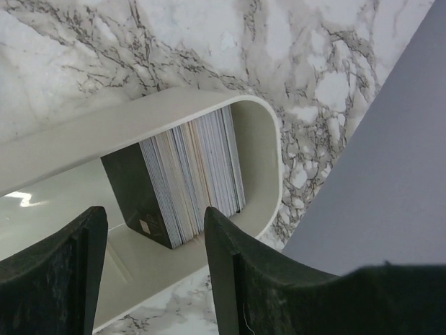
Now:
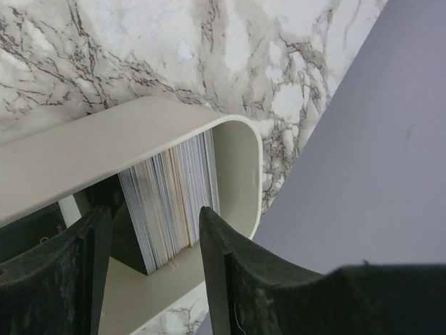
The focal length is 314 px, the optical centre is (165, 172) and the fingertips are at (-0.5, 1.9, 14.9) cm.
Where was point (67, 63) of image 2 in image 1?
[127, 51]
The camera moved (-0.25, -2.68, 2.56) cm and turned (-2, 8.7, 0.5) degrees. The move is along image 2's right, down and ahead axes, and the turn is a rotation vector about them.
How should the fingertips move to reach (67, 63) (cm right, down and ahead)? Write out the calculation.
Match in image 1: (127, 51)
Lens distortion: small
Corrected for the turn = (127, 51) rotated by (2, -8.7, -0.5) degrees = (75, 35)
Parallax in y = 35 - 63 = -28 px
Pixels from centre = 35 - 172 = -137 px
Depth = (focal length * move down - pixels from centre * move ahead) / parallax = (314 * (-2.68) - (-137) * 2.56) / (-28) = (-841.52 - (-350.72)) / (-28) = -490.8 / (-28) = 17.5 cm
Right of the camera = (x - centre x) * depth / focal length = (67 - 165) * 17.5 / 314 = -5.5 cm
Down from the camera = (y - centre y) * depth / focal length = (63 - 172) * 17.5 / 314 = -6.1 cm
From the fingertips = (right, down, depth) - fingertips = (-5.5, -6.1, 17.5) - (-0.5, 1.9, 14.9) = (-5.0, -8.0, 2.6) cm
Between the fingers? no
